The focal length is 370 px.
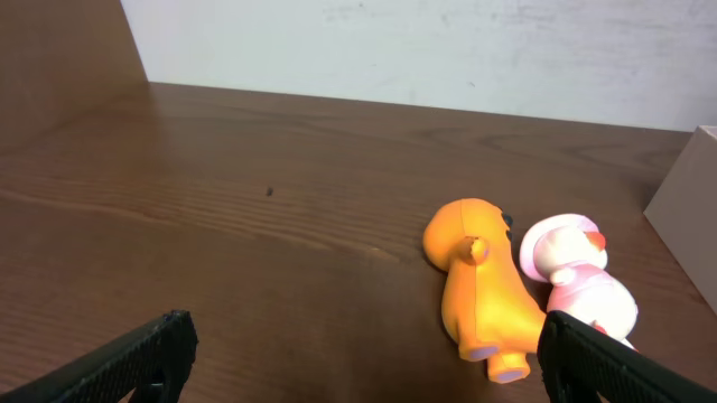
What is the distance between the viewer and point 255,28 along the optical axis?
0.582 metres

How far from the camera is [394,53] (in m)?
0.559

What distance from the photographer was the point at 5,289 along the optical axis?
0.965 ft

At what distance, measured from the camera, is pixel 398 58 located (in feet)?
1.849

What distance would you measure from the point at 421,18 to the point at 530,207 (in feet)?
1.039

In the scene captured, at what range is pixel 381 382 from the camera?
239 millimetres

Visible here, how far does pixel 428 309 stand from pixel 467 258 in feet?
0.202

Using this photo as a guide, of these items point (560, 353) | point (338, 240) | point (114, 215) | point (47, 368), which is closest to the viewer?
point (560, 353)

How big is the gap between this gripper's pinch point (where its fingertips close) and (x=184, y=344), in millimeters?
45

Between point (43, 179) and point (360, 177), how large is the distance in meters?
0.370

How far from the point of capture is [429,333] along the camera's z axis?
269 millimetres

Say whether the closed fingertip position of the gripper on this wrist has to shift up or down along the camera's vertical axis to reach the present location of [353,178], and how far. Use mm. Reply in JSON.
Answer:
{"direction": "up", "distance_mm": 62}

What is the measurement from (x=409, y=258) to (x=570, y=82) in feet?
1.320

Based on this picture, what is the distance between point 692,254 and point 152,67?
31.99 inches

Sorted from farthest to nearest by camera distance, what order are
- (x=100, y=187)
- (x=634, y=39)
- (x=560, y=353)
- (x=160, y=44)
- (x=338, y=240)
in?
(x=160, y=44) > (x=634, y=39) > (x=100, y=187) > (x=338, y=240) > (x=560, y=353)

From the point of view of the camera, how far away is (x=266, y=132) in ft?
1.703

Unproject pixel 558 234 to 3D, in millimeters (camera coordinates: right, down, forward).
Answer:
(155, 25, 286)

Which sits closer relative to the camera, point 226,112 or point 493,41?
point 493,41

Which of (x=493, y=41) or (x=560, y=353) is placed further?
(x=493, y=41)

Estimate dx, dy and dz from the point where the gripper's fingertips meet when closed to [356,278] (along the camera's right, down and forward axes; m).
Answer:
(-0.003, 0.031, 0.214)

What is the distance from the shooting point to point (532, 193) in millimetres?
412

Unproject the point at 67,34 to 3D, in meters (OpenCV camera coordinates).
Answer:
(-0.430, -0.246, 0.526)

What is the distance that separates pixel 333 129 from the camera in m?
0.531

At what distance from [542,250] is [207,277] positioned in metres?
0.278

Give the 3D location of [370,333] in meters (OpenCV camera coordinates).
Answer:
(0.006, 0.097, 0.268)

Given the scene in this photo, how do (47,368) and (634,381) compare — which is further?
(47,368)

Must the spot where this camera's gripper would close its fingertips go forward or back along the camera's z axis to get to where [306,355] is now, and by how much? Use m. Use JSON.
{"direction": "forward", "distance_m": 0.158}
